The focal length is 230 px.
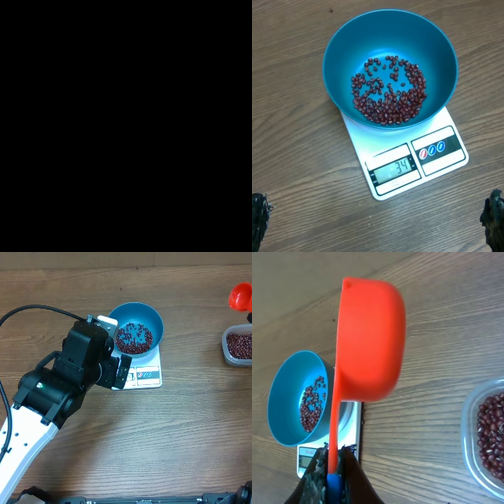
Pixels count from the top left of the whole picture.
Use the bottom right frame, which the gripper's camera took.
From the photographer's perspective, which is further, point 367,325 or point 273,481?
point 273,481

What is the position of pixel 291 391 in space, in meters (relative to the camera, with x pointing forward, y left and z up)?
(0.446, 0.178, -0.028)

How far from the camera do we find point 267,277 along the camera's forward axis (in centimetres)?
51.2

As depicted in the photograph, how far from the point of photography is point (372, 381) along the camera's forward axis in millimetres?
99

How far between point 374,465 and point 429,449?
97 millimetres

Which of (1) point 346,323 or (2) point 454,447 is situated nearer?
(1) point 346,323

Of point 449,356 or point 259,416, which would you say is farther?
point 259,416

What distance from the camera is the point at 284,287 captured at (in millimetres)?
550

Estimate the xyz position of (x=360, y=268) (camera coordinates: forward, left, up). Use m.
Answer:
(0.485, 0.038, 0.235)

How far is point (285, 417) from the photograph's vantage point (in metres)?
0.428

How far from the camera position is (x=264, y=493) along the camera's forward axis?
51.1 cm

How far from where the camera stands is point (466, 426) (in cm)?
25.0

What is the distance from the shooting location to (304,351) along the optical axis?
1.274ft

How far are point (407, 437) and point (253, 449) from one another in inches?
18.12

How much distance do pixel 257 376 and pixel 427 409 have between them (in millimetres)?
554

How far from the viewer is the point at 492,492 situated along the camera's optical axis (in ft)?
0.738

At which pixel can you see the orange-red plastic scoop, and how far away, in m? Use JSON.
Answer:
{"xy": [371, 335], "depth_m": 0.094}

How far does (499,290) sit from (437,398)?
0.172m
